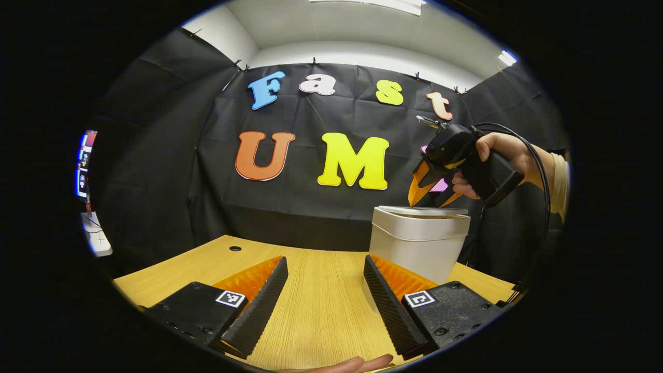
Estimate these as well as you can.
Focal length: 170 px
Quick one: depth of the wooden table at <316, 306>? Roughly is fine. 31 centimetres.
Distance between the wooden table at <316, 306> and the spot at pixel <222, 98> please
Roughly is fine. It comes to 120 centimetres.
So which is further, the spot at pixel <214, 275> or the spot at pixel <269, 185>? My answer is the spot at pixel <269, 185>.
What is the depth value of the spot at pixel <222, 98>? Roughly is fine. The camera is 68 centimetres from the spot at pixel <222, 98>.
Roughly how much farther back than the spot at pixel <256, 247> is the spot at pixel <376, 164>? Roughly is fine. Estimated 17 centimetres.
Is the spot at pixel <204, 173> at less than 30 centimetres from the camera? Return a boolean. false
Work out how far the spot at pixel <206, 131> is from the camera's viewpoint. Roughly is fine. 66 centimetres.
